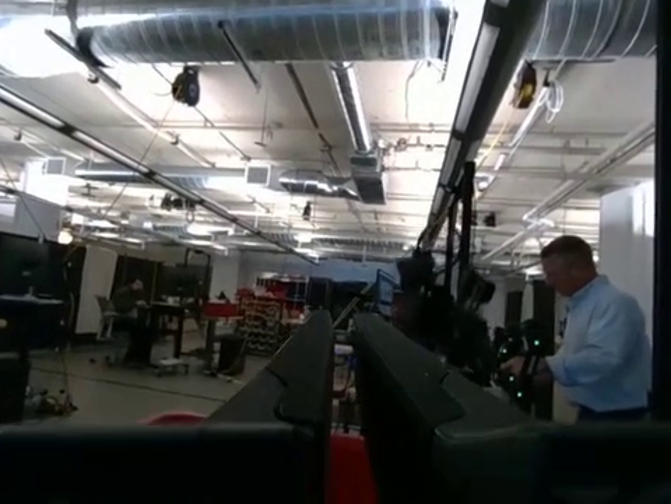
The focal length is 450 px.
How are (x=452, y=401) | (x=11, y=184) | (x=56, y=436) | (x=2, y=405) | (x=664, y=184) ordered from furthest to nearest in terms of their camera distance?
(x=11, y=184)
(x=2, y=405)
(x=664, y=184)
(x=452, y=401)
(x=56, y=436)

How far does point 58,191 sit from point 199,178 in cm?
175.3

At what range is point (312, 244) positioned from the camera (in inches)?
233.46

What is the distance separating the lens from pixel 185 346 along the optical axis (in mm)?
5719

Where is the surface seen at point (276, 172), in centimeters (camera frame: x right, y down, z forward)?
(-77.6, -101.9, 582.8)

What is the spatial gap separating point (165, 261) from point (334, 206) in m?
2.347

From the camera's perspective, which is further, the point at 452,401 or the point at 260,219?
the point at 260,219

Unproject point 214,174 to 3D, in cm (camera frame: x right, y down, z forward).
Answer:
(-157.4, -100.6, 579.8)

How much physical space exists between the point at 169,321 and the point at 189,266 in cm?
74.8

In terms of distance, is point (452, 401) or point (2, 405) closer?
point (452, 401)

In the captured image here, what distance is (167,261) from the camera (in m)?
5.867

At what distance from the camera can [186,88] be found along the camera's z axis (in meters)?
3.777

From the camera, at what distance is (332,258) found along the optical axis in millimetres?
5873

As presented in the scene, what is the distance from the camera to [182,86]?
147.93 inches

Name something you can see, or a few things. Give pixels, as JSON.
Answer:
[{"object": "light blue shirt", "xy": [592, 343]}]

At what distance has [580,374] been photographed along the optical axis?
181.5cm

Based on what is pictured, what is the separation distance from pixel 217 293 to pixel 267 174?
1.672m

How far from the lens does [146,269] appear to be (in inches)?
228.98
